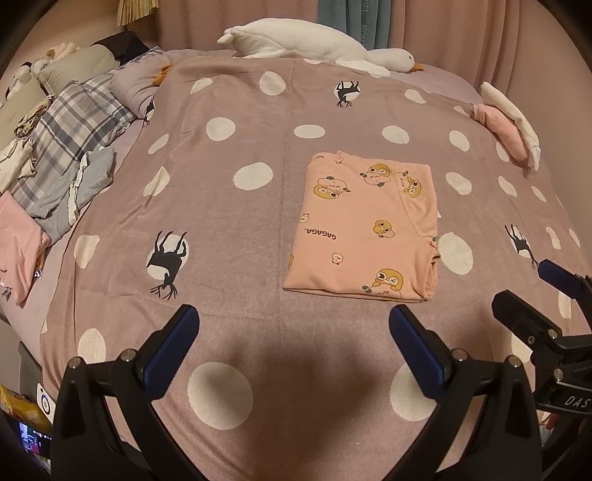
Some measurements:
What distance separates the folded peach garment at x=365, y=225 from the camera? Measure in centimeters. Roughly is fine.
26

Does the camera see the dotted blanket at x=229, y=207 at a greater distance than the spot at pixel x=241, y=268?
Yes

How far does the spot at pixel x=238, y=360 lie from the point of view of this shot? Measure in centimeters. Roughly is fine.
19

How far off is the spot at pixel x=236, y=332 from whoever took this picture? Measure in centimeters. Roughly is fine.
21

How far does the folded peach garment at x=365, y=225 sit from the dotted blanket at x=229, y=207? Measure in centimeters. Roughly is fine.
19

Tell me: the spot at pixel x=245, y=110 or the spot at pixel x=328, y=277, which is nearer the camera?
spot at pixel x=328, y=277

